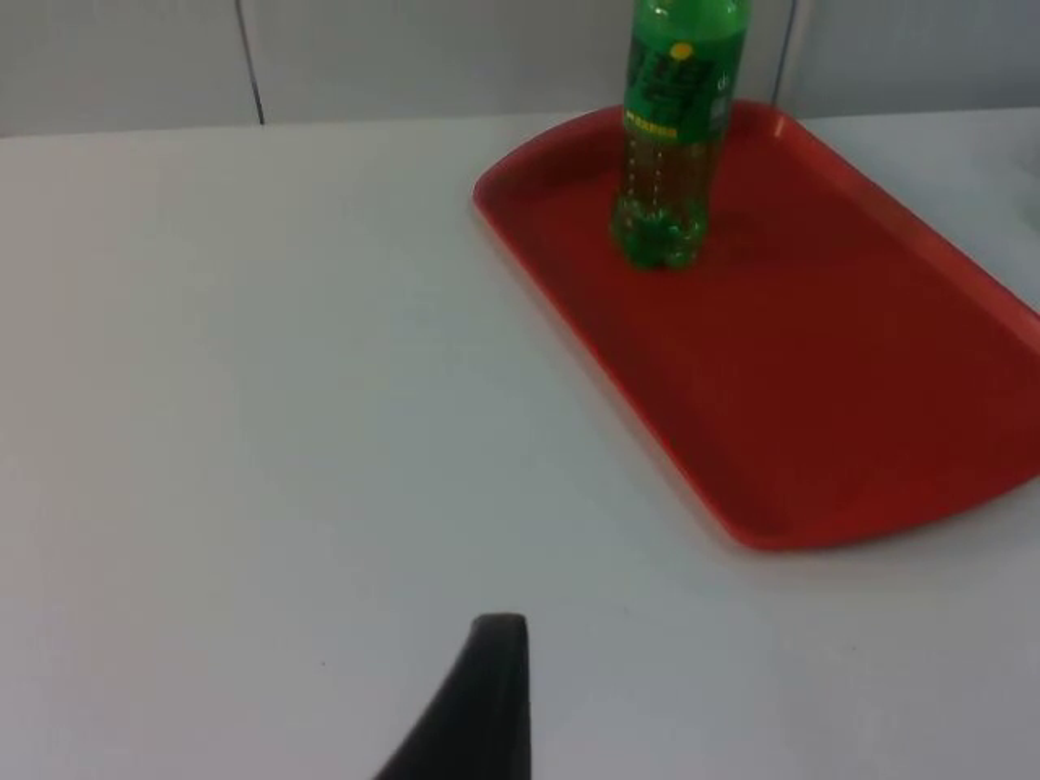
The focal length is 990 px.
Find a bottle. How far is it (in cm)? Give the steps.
Location: (688, 41)
Endpoints: (624, 125), (722, 137)
Size in the image = sqrt((722 - 624)**2 + (137 - 125)**2) = 99 px
Physical size ~ 5.6 cm
Depth = focal length * physical size / size in the image = 990 * 5.6 / 99 = 56.0 cm
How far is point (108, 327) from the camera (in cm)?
58.8
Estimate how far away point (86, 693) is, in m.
0.430
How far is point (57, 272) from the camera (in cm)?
62.2
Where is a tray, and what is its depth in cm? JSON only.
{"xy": [836, 374], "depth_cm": 57.3}
